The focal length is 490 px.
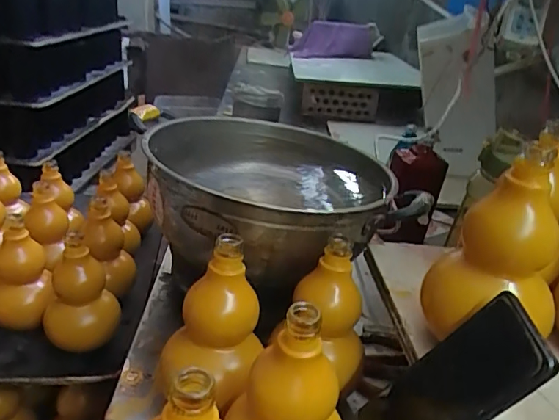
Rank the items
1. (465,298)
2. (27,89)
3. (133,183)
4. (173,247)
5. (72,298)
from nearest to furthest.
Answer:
(465,298)
(173,247)
(72,298)
(133,183)
(27,89)

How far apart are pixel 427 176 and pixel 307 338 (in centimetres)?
54.5

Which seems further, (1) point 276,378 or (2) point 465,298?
(2) point 465,298

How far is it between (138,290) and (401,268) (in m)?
0.471

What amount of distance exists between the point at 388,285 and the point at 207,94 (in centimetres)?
237.0

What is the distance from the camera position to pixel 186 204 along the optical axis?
0.513 meters

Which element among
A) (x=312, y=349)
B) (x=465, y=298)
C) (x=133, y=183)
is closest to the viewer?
(x=312, y=349)

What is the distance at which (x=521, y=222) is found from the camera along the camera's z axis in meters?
0.362

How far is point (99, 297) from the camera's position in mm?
692

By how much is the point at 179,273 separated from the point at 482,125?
2.388 feet

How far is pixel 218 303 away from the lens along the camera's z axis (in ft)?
1.433

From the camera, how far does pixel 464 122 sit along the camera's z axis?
984 mm

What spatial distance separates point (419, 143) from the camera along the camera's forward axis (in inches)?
31.28

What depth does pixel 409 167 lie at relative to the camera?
81.8 centimetres

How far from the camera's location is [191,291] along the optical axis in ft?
1.521

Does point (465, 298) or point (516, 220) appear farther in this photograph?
point (465, 298)

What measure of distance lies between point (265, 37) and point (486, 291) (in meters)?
2.152

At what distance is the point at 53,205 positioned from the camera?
79.2 centimetres

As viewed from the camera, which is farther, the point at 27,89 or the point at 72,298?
the point at 27,89

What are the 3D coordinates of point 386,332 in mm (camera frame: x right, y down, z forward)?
(140, 160, 645)

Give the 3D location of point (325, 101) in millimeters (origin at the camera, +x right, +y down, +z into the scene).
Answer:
(126, -296, 1353)

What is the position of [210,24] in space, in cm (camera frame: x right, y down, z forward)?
(-38.2, -103.2, 275.2)

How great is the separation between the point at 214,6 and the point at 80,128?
1.162 meters
